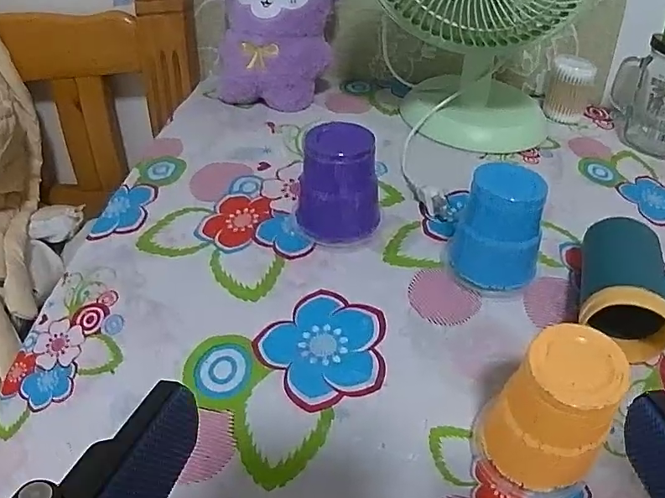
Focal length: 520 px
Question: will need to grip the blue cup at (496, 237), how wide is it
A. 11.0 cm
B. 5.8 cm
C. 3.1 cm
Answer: B

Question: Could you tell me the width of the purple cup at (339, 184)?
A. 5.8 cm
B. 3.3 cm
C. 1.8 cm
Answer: A

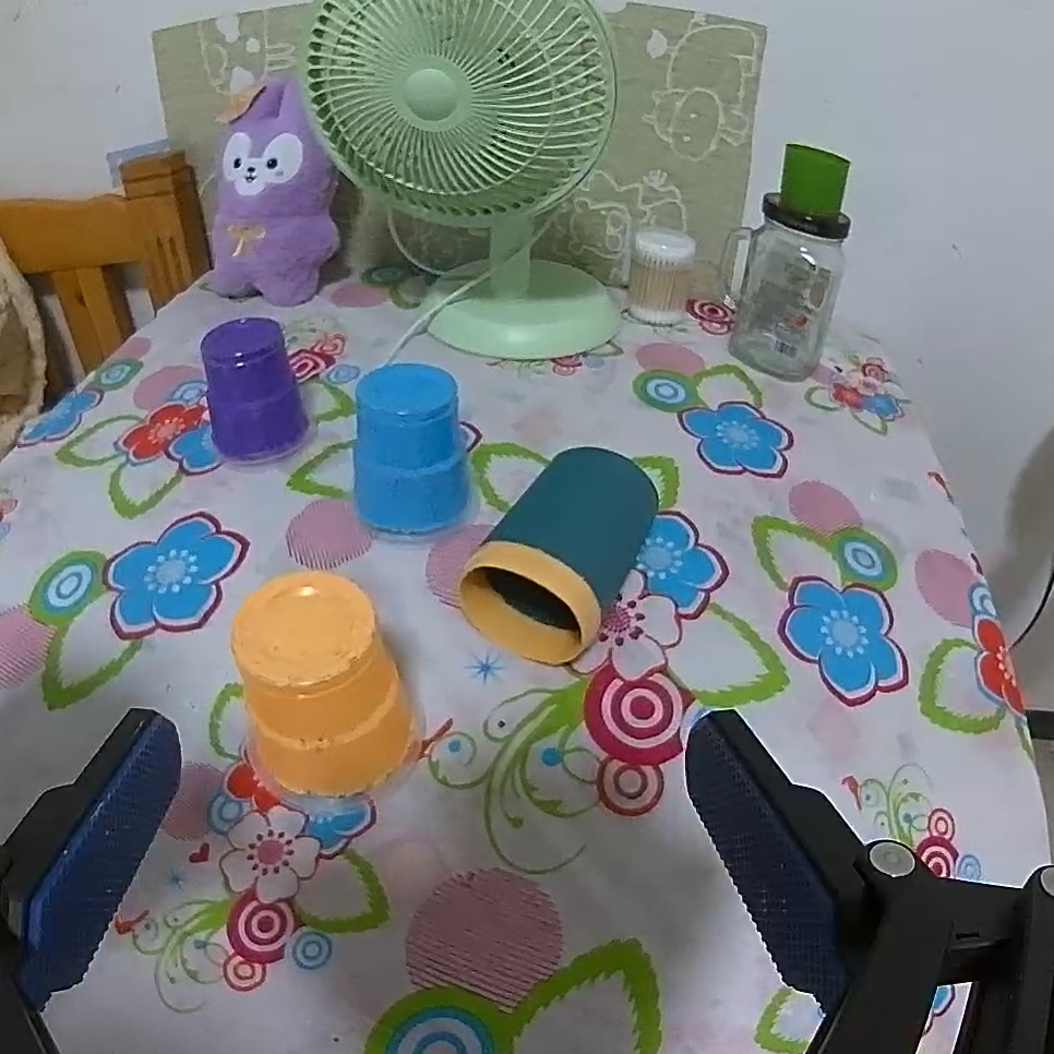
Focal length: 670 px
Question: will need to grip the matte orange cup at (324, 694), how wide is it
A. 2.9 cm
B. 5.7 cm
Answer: B

